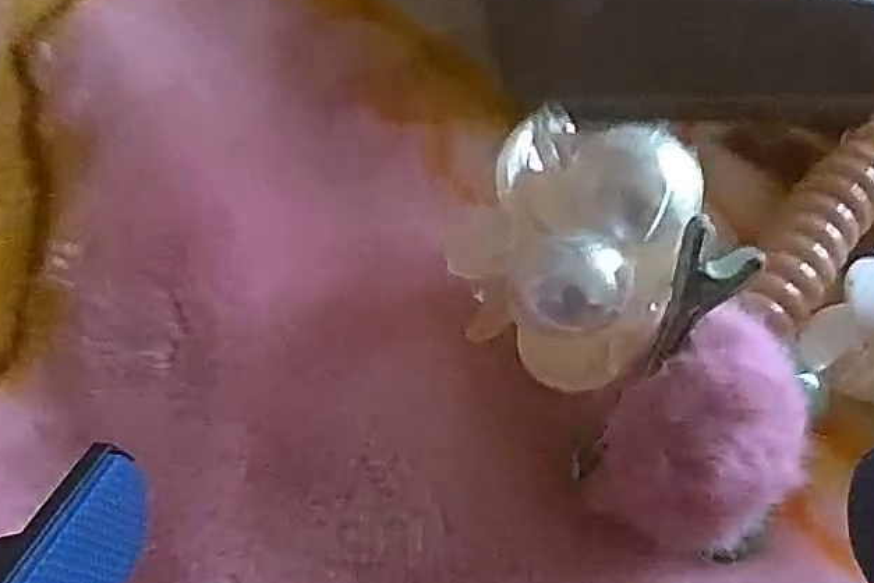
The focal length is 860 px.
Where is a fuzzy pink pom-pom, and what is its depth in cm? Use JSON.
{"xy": [704, 442], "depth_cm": 11.9}
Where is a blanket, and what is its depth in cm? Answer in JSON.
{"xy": [16, 84], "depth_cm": 17.3}
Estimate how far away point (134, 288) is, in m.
0.149
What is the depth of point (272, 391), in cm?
14.1
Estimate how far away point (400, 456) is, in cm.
13.7
